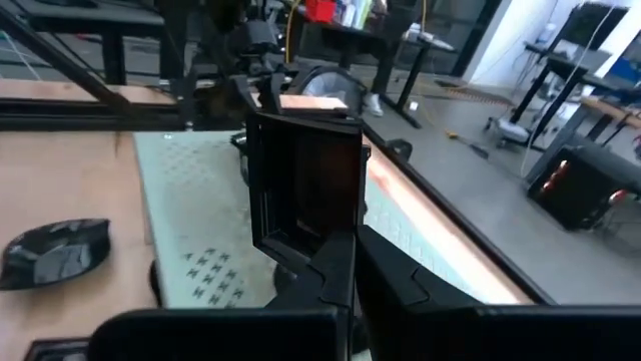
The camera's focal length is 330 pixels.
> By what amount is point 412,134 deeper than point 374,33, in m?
0.54 m.
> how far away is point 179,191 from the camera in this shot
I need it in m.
0.28 m.
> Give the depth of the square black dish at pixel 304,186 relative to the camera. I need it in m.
0.13 m.
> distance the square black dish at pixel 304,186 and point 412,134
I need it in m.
3.22 m.
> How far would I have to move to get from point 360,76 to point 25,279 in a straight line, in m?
3.51 m.
